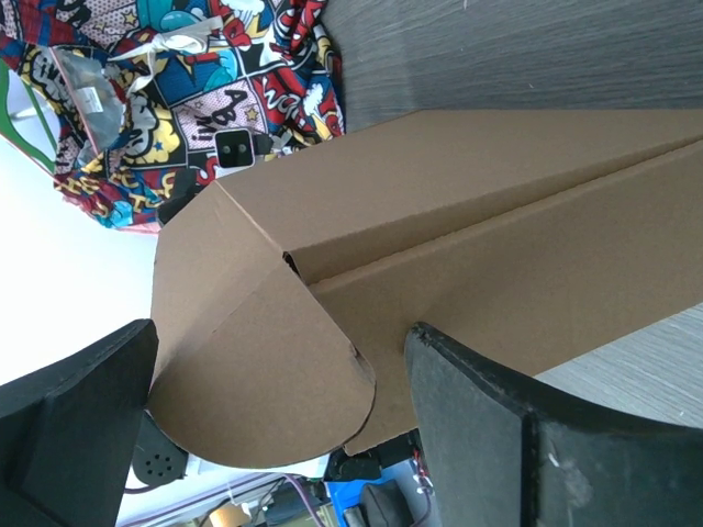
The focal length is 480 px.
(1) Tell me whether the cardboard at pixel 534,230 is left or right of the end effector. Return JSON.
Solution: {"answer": "right"}
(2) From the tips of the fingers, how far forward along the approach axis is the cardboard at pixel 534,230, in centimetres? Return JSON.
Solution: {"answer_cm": 1.5}
